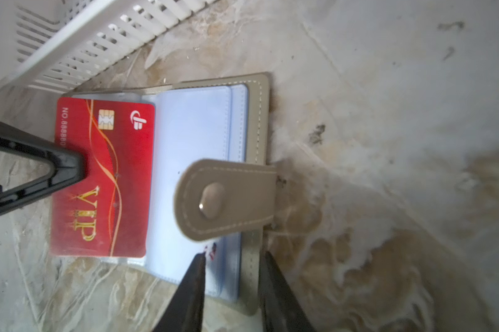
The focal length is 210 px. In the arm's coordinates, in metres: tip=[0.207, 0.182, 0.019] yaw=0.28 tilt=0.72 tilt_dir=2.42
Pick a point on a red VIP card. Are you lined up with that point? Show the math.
Red VIP card: pixel (106, 180)
Where the gripper would land if lowered vertically: (235, 263)
Error right in the image ≈ -0.078 m
Error up in the image ≈ 0.035 m
Image right, in the arm's axes = (cos(yaw), sin(yaw)) = (cos(0.28), sin(0.28)) = (0.961, 0.276)
Image up, in the arm's axes = (-sin(yaw), cos(yaw)) = (-0.276, 0.961)
Move = error right * image right + error up * image up = -0.078 * (0.961, 0.276) + 0.035 * (-0.276, 0.961) = (-0.085, 0.012) m
New position = tip + move = (0.207, 0.182) + (-0.085, 0.012) = (0.122, 0.194) m
Length of the move = sqrt((-0.085)^2 + 0.012^2) = 0.086 m
Lined up (within 0.02 m)? 0.086 >= 0.02, so no
